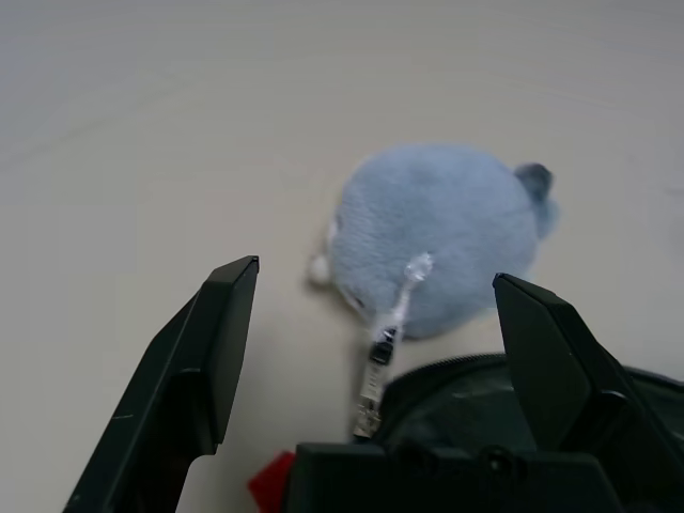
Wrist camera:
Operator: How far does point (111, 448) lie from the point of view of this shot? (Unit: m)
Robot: 0.063 m
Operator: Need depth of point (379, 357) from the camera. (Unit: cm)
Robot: 19.0 cm
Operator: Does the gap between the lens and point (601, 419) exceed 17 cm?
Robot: Nope
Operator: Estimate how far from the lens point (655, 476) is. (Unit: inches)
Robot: 2.7 in
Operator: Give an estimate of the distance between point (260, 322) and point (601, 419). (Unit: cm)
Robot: 16.6 cm
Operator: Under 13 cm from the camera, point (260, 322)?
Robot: Nope
